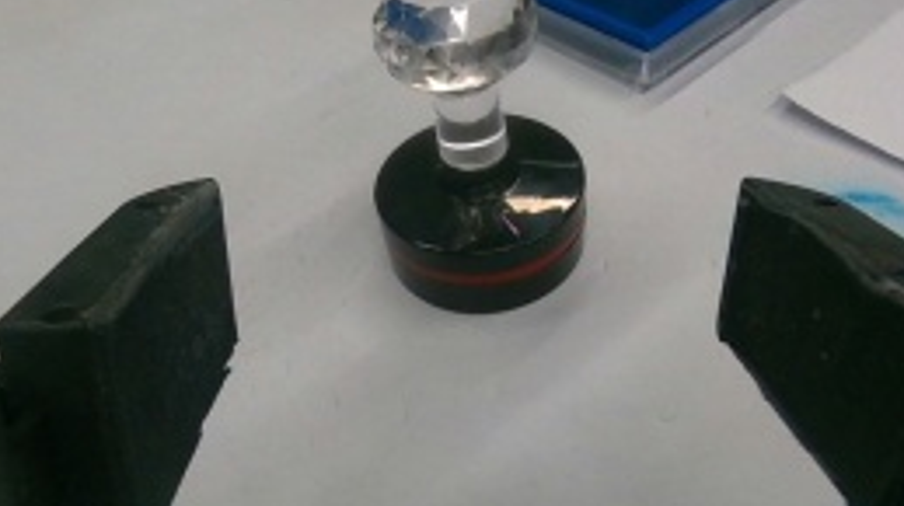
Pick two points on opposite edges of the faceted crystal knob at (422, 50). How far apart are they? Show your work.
True span ≈ 2.8 cm
Edge pixels: (376, 38), (508, 72)
Apparent span = √((508 − 376)² + (72 − 38)²) = 136 px
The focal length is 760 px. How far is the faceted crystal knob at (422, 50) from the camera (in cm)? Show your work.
Distance from the camera = focal length × true span / apparent span = 760 × 2.8 / 136 = 15.6 cm
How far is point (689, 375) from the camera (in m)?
0.170
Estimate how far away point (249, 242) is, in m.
0.216
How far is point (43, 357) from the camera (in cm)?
7.2
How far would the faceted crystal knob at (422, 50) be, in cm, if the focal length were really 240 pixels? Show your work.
Distance from the camera = focal length × true span / apparent span = 240 × 2.8 / 136 = 4.9 cm
